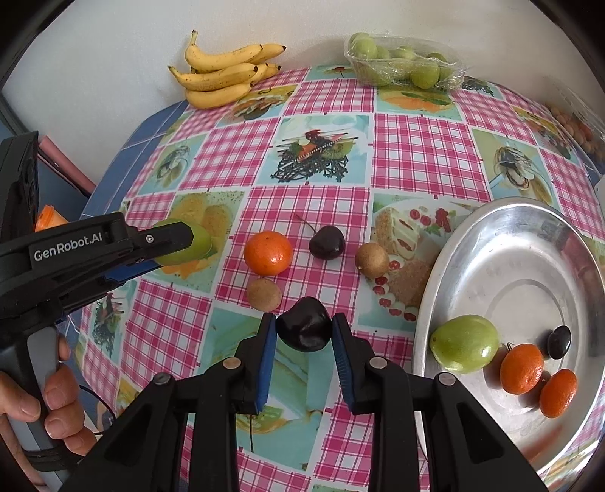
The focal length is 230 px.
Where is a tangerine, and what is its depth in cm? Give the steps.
Pixel: (267, 251)
Edge pixels: (244, 255), (292, 251)
Apparent size = √((292 - 244)² + (255 - 251)²) = 48 px
Real size ≈ 3.7 cm
Distance from the camera = focal length · real size / apparent size = 230 · 3.7 / 48 = 17.7 cm
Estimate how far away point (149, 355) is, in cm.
19.3
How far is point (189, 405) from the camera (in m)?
0.063
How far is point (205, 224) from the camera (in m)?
0.236
